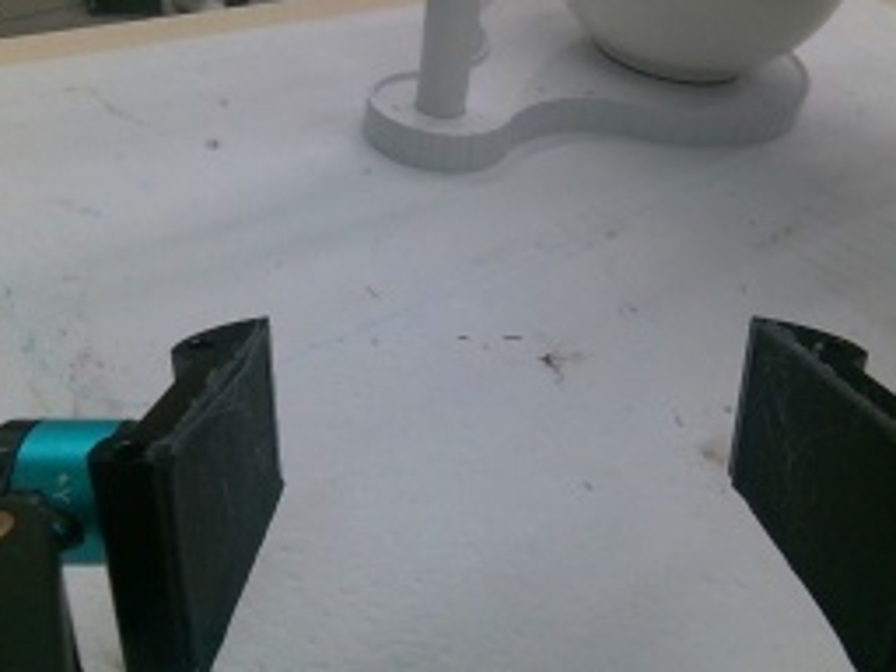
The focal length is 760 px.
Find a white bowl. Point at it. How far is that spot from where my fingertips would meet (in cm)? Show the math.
Where the fingertips would meet: pixel (510, 407), depth ≈ 11.2 cm
White bowl: pixel (670, 5), depth ≈ 30.7 cm
Forward = object depth − fingertip depth = 30.7 − 11.2 = 19.5 cm
Right of the fingertips ≈ 8.4 cm
Down from the fingertips ≈ -15.2 cm
Total distance = √(forward² + right² + down²) = √(19.5² + 8.4² + (-15.2)²) = 26.1 cm
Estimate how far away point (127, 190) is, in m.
0.252
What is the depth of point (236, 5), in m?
1.061
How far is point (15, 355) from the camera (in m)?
0.191
